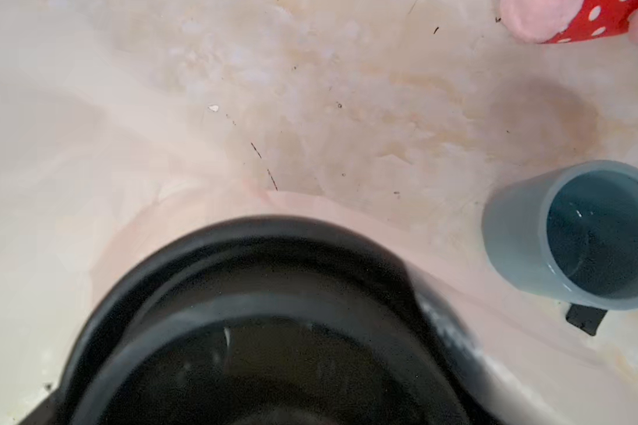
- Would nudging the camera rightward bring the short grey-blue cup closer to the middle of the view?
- Yes
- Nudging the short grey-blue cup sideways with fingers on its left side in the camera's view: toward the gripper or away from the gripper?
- Away from the gripper
